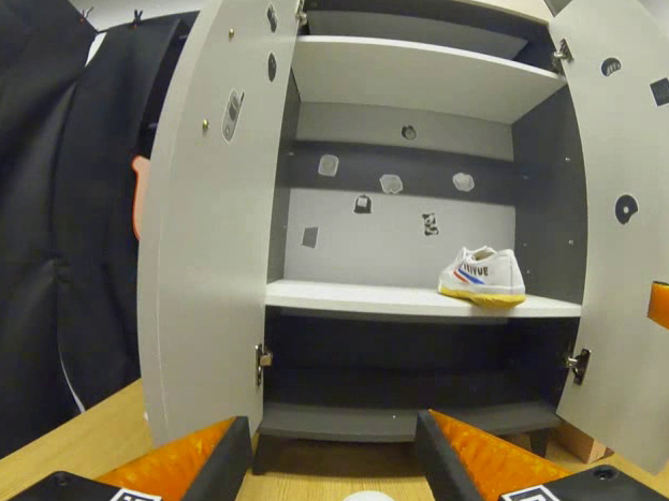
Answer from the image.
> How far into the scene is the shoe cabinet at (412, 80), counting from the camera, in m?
0.534 m
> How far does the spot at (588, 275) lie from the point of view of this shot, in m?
0.382 m
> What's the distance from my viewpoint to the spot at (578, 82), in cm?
37.7 cm
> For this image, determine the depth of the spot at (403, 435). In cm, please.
38.0 cm
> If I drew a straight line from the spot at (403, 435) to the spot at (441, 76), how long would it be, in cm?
63.4 cm
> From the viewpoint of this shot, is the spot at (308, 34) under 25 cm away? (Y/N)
N
